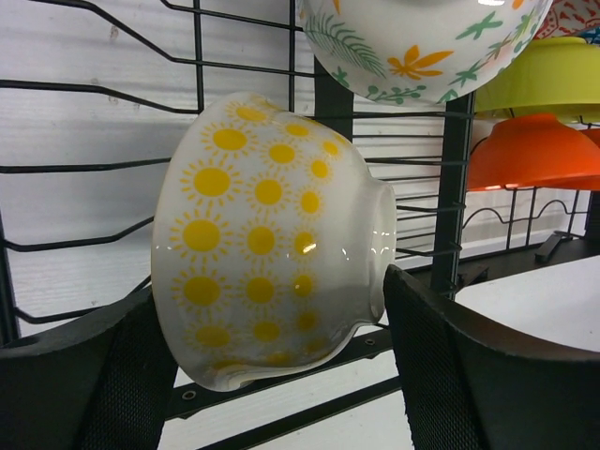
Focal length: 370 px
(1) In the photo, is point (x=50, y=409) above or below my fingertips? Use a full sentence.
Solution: Point (x=50, y=409) appears below the fingertips in the photo.
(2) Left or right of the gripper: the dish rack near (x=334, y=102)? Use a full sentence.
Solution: To center on the dish rack near (x=334, y=102), the arm must translate right.
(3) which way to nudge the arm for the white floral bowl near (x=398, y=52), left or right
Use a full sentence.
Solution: With the gripper as reference, the white floral bowl near (x=398, y=52) sits to the right.
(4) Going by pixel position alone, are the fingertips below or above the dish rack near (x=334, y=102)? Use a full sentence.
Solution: The fingertips appear below the dish rack near (x=334, y=102) in the camera image.
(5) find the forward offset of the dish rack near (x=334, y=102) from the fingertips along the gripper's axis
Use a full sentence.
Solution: To be level with the dish rack near (x=334, y=102), the gripper must still advance 134 mm.
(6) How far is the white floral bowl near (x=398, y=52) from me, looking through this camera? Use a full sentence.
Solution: The white floral bowl near (x=398, y=52) appears at a camera distance of 146 mm.
